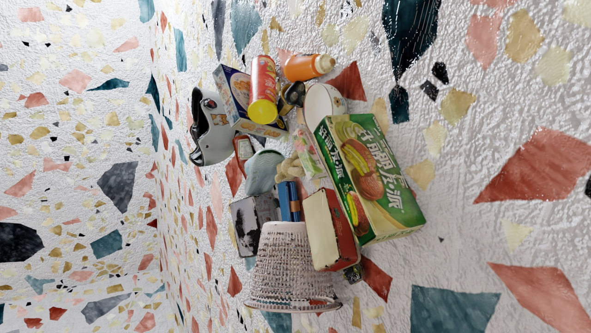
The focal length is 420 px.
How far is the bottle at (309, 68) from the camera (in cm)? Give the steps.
Edges: (283, 69), (334, 65)
True size: about 11.5 cm
Size in pixels = sqrt((334 - 283)^2 + (69 - 65)^2) = 51 px
Depth = focal length * true size / size in pixels = 420 * 11.5 / 51 = 94.7 cm
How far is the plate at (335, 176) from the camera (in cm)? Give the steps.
Edges: (317, 140), (351, 218)
True size: about 17.0 cm
Size in pixels = sqrt((351 - 317)^2 + (218 - 140)^2) = 85 px
Depth = focal length * true size / size in pixels = 420 * 17.0 / 85 = 84.0 cm
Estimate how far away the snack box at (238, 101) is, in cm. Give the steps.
Edges: (220, 64), (278, 139)
True size: about 25.0 cm
Size in pixels = sqrt((278 - 220)^2 + (139 - 64)^2) = 95 px
Depth = focal length * true size / size in pixels = 420 * 25.0 / 95 = 110.5 cm
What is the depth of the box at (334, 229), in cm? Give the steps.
Edges: (314, 192), (340, 270)
True size: about 17.5 cm
Size in pixels = sqrt((340 - 314)^2 + (270 - 192)^2) = 82 px
Depth = focal length * true size / size in pixels = 420 * 17.5 / 82 = 89.6 cm
